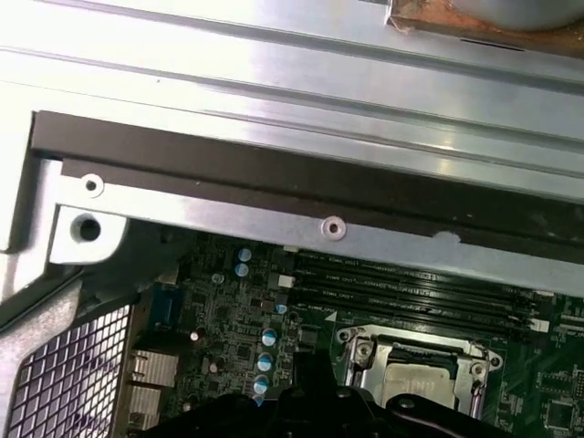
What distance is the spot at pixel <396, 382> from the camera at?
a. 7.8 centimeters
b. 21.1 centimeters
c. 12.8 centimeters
b
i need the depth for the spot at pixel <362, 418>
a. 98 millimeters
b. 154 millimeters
a
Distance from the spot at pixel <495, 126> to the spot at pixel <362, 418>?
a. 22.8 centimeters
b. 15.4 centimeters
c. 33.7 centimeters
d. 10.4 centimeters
a
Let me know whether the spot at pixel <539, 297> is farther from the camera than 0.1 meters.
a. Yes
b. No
a
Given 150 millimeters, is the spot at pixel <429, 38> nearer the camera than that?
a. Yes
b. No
b
